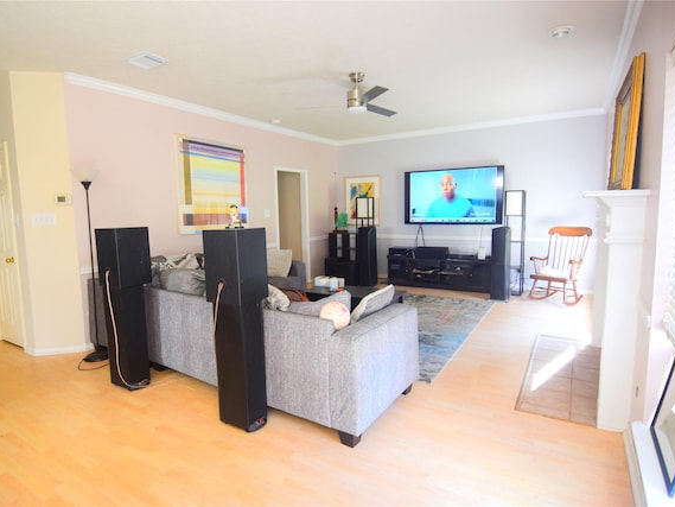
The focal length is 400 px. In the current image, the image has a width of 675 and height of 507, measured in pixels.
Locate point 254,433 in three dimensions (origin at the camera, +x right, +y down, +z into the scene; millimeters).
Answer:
(-500, 1079, 2359)

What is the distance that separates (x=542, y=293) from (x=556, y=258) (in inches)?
21.7

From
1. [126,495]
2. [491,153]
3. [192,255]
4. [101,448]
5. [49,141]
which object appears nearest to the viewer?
[126,495]

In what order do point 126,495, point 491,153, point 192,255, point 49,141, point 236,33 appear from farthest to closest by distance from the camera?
point 491,153 > point 192,255 > point 49,141 > point 236,33 > point 126,495

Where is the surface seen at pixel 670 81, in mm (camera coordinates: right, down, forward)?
(1466, -758, 1820)

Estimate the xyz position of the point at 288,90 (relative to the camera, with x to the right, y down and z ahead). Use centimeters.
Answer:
(-52, -172, 419)

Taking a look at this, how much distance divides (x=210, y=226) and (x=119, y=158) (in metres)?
1.36

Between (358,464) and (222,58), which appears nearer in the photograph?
(358,464)

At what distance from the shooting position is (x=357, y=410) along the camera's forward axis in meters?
2.16

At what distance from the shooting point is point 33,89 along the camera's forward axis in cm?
343

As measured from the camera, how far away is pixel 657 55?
2088 mm

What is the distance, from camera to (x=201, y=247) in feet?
16.0

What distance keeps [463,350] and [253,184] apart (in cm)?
360

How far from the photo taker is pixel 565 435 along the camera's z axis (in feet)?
7.77

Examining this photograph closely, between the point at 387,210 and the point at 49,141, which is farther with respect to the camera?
the point at 387,210

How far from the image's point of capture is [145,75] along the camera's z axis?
11.9 feet

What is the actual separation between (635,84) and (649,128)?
0.38 metres

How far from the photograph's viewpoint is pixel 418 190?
22.0ft

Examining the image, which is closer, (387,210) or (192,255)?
(192,255)

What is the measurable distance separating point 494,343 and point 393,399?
5.85 feet

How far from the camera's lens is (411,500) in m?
1.83

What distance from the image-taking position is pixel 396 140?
6.93 metres

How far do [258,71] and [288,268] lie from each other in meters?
2.33
